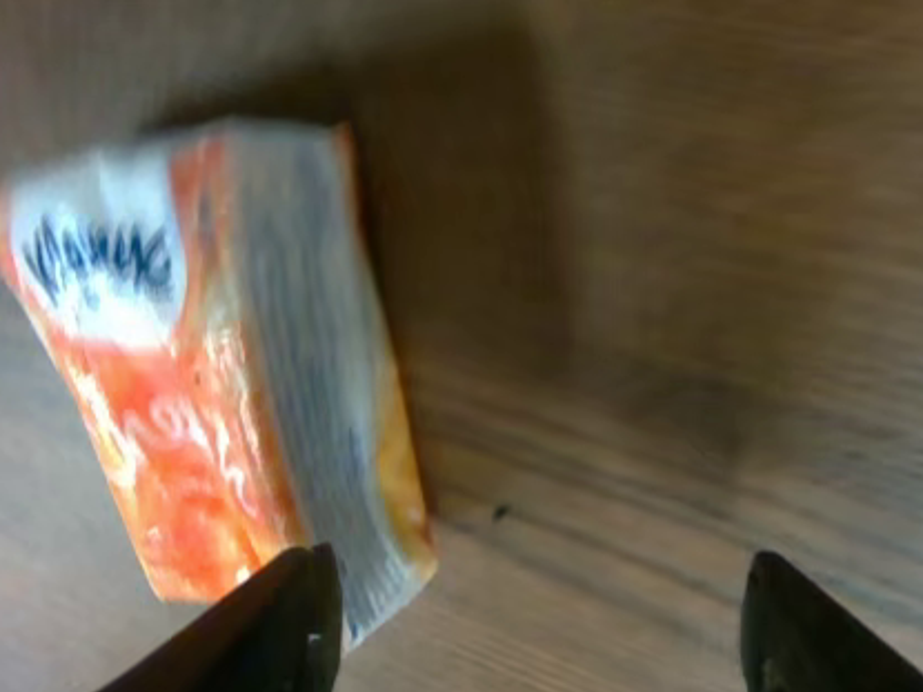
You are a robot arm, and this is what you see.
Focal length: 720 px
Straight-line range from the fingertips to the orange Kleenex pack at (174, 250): 0.06 metres.
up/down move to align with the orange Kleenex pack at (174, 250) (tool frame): Up 0.04 metres.
